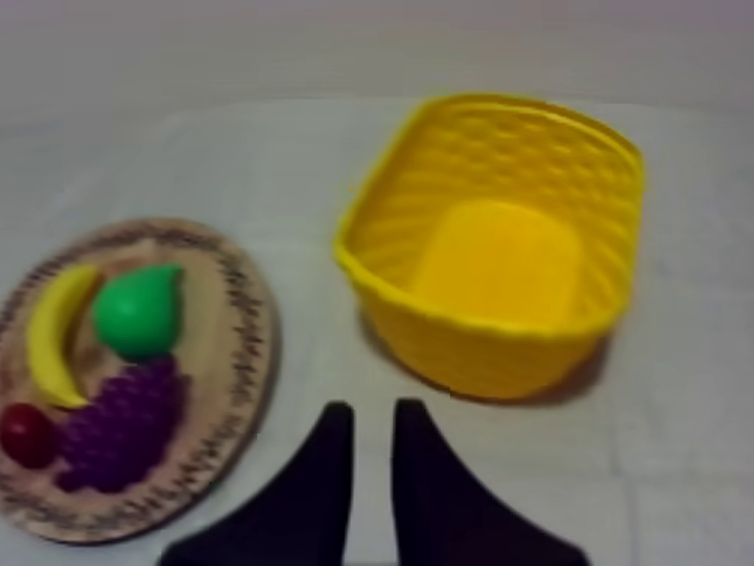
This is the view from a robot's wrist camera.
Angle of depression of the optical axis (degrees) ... 51
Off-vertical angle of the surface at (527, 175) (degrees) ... 10
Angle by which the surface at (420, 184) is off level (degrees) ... 74
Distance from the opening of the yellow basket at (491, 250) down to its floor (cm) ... 10.8
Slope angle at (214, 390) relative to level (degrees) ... 8
